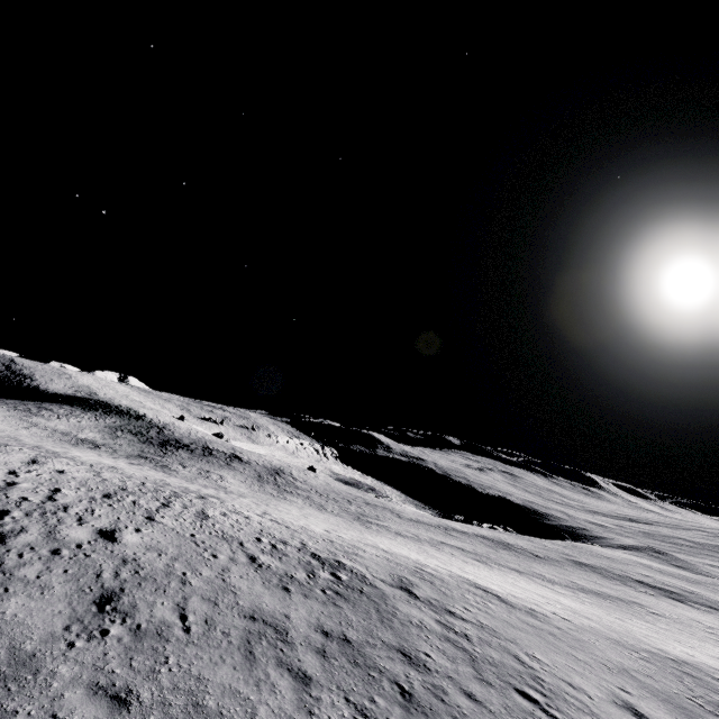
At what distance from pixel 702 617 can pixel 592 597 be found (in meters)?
12.5

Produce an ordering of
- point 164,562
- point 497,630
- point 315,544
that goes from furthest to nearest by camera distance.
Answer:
point 315,544 → point 497,630 → point 164,562

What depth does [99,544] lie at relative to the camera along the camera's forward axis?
501 inches

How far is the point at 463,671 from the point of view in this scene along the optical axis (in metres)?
10.6

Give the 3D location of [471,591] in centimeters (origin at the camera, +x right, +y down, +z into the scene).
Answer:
(583, 1211, 1877)

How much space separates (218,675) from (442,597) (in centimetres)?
1129

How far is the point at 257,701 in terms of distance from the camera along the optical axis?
7.68 m

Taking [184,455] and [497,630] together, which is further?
[184,455]

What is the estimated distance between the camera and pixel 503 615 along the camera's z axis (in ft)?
52.7

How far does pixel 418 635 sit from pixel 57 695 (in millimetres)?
9697

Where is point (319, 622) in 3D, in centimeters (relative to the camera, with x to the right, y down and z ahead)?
(-125, 824, 1124)

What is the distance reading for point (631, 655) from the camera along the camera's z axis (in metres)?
15.2

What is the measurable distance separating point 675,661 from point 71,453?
44287 mm

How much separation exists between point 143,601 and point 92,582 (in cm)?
172

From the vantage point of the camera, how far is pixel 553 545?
2240 inches

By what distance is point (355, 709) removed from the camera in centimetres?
810

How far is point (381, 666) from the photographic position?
32.2 ft

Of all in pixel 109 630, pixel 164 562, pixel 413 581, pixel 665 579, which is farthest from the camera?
pixel 665 579

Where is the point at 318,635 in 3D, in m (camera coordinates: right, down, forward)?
(-1.21, 8.12, 10.58)

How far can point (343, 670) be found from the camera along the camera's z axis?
931 cm

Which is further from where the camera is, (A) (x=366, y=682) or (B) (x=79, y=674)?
(A) (x=366, y=682)

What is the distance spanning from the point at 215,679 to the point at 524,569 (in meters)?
37.6

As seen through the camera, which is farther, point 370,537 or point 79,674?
point 370,537
